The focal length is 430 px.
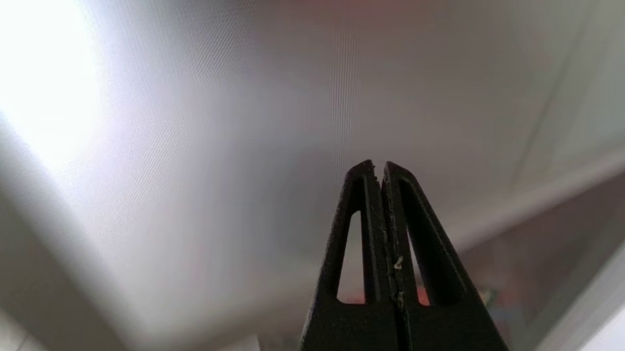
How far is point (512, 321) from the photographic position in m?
0.727

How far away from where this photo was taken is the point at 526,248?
0.584 meters

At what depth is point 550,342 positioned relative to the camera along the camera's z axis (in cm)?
75.6

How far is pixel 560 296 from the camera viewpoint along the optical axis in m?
0.657

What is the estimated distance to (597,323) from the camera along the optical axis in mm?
687

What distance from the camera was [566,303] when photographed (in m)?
0.667

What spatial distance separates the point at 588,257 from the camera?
1.901ft

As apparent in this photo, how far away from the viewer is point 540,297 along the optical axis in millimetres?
664
